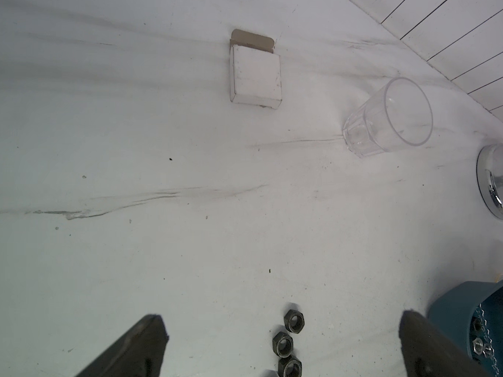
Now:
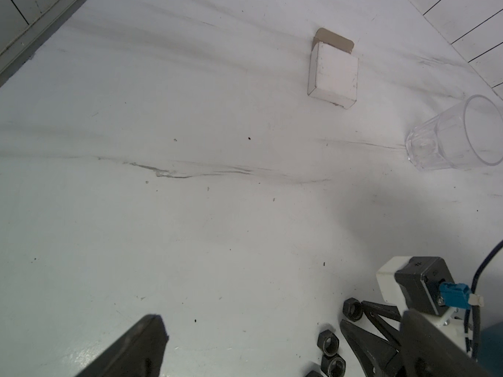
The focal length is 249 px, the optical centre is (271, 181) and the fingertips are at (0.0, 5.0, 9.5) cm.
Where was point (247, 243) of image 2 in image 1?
[182, 268]
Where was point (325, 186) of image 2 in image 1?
[261, 192]
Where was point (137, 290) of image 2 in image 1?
[64, 344]
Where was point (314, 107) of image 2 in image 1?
[240, 113]
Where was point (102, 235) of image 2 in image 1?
[11, 295]
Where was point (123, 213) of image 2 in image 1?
[34, 267]
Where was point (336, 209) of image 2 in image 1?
[277, 213]
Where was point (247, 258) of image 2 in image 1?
[185, 283]
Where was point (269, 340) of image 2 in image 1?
[219, 359]
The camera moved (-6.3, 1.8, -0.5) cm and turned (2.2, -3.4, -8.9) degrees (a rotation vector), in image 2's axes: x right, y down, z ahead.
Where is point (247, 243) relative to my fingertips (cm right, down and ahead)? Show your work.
Same point in image 1: (182, 268)
Lens distortion: small
With the camera's turn undone = (182, 268) rotated by (-2.2, 3.4, 8.9) degrees = (184, 263)
Disparity in x = 184 − 247 = -63 px
Pixels from centre = 184 − 271 = -87 px
Depth = (focal length × move right − pixels from centre × move ahead) / disparity = (249 × (-6.3) − (-87) × (-0.5)) / (-63) = (-1568.7 − 43.5) / (-63) = -1612.2 / (-63) = 25.6 cm
Right of the camera ≈ -2.5 cm
Down from the camera ≈ 6.0 cm
From the fingertips = (right, down, depth) − fingertips = (-2.5, 6.0, 25.6) − (0.0, 5.0, 9.5) = (-2.5, 1.0, 16.1) cm
If I closed now, would that point be between the fingertips? no
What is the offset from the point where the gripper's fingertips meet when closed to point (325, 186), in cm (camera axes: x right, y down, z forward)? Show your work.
Same point in image 1: (261, 192)
Lens distortion: small
With the camera's turn undone = (261, 192) rotated by (-2.2, 3.4, 8.9) degrees = (273, 201)
Disparity in x = 273 − 325 = -52 px
Pixels from centre = 273 − 271 = 2 px
Depth = (focal length × move right − pixels from centre × move ahead) / disparity = (249 × (-6.3) − 2 × (-0.5)) / (-52) = (-1568.7 − (-1)) / (-52) = -1567.7 / (-52) = 30.1 cm
Right of the camera = (x − centre x) × depth / focal length = (325 − 271) × 30.1 / 249 = 6.5 cm
Down from the camera = (y − centre y) × depth / focal length = (186 − 181) × 30.1 / 249 = 0.6 cm
From the fingertips = (right, down, depth) − fingertips = (6.5, 0.6, 30.1) − (0.0, 5.0, 9.5) = (6.5, -4.4, 20.6) cm
If I closed now, would that point be between the fingertips? no
